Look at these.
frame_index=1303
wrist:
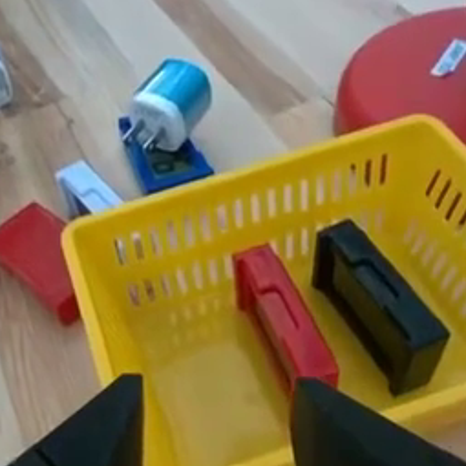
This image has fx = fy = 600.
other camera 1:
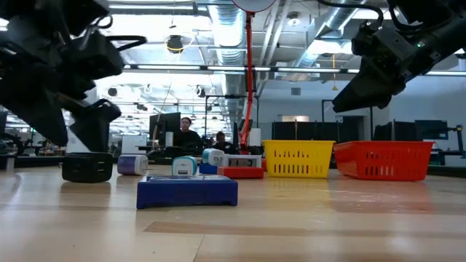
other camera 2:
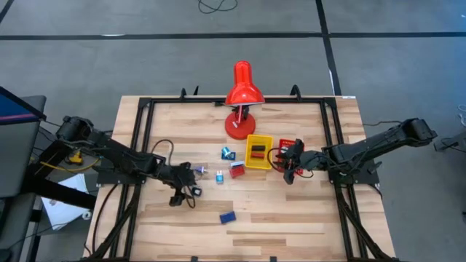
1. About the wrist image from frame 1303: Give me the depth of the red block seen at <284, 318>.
roughly 21.1 centimeters
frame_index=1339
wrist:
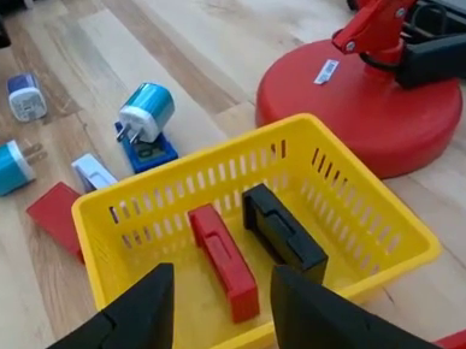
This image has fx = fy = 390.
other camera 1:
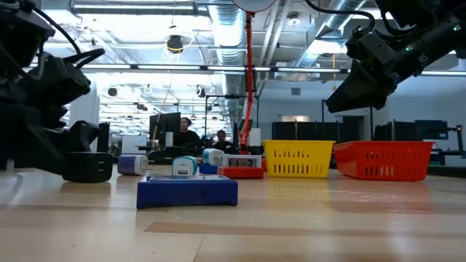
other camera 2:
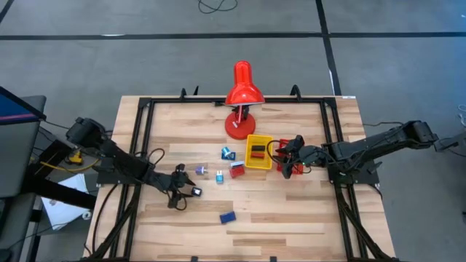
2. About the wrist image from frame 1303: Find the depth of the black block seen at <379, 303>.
roughly 21.1 centimeters
